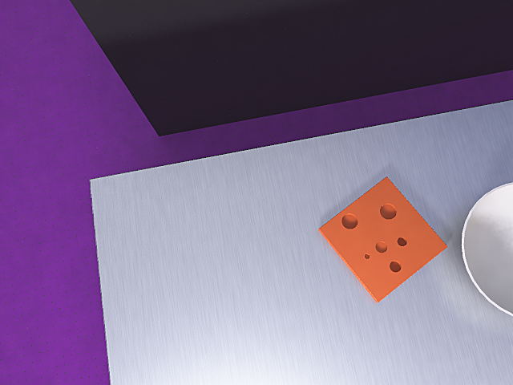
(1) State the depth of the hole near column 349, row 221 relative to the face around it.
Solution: ~0.3 inches
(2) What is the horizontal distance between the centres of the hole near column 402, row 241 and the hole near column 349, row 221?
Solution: ~3.1 inches
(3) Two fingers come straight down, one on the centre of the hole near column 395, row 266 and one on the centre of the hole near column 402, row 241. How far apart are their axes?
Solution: ~1.4 inches
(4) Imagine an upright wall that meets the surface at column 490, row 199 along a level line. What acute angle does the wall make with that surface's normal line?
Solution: ~60°
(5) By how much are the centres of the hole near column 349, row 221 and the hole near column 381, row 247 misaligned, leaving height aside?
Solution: ~2.2 inches
